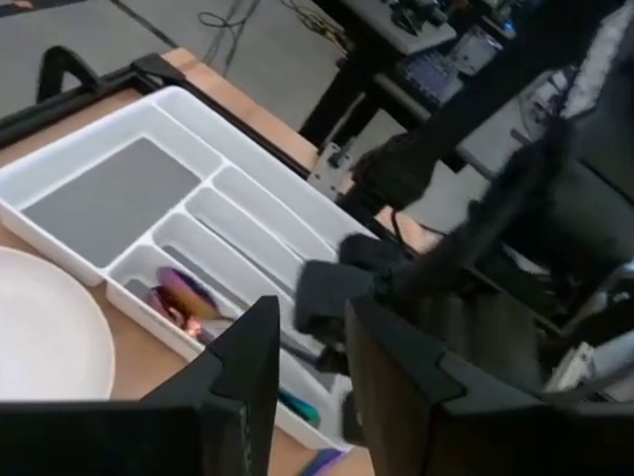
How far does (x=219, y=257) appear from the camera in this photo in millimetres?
453

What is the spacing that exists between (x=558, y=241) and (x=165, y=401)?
22.6 centimetres

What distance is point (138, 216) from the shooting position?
17.54 inches

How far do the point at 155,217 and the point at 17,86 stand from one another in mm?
1672

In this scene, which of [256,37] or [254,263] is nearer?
[254,263]

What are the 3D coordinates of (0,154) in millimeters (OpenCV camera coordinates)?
(-317, -84, 400)

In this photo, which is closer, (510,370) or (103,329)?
(510,370)

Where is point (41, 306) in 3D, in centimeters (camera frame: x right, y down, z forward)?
(-22.8, 5.6, 33.3)

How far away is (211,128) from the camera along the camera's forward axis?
56.2cm

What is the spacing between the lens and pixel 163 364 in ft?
1.211

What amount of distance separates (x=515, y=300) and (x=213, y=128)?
448 millimetres

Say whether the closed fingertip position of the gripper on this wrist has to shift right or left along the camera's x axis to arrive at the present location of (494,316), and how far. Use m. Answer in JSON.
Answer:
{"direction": "right", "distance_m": 0.088}

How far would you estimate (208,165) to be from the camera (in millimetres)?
536

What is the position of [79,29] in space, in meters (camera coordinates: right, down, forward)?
(-1.196, -1.050, 2.054)

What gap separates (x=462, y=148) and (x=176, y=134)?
27.50 inches

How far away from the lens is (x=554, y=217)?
22.2 centimetres

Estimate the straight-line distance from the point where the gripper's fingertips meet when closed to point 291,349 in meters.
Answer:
0.352

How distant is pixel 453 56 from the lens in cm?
126.4

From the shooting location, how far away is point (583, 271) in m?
0.233

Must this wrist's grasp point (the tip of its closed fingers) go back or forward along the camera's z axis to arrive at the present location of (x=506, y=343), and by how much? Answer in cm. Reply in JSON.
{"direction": "forward", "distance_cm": 10.2}

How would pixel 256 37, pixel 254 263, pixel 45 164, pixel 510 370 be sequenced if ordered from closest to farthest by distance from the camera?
pixel 510 370, pixel 45 164, pixel 254 263, pixel 256 37

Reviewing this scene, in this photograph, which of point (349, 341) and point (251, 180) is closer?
point (349, 341)

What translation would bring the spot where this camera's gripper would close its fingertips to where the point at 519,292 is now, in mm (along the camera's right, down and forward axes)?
(105, 9, 124)

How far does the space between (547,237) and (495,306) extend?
1.75 inches

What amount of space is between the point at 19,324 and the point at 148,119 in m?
0.299

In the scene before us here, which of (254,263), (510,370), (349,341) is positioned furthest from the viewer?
(254,263)

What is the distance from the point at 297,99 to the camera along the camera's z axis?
263.1 cm
